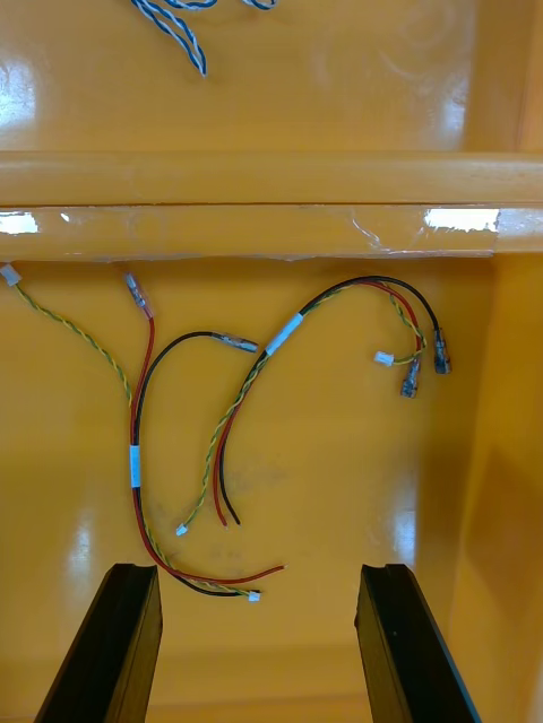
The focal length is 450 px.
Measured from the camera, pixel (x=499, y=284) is 0.21 m away.
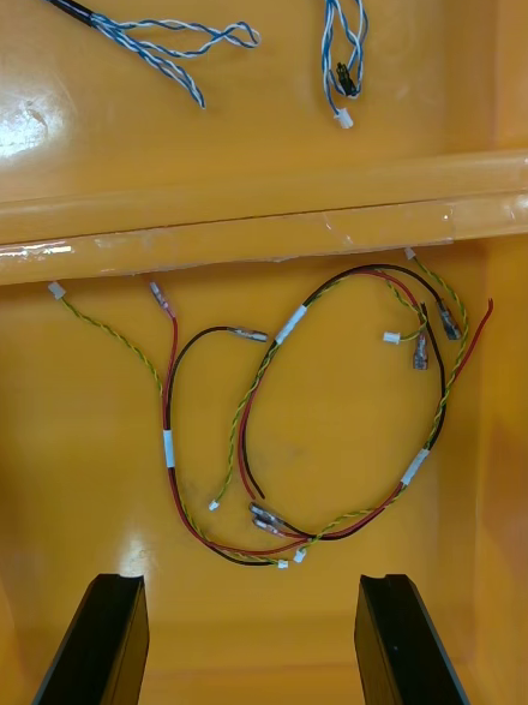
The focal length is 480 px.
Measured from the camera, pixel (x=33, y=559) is 0.29 m away.
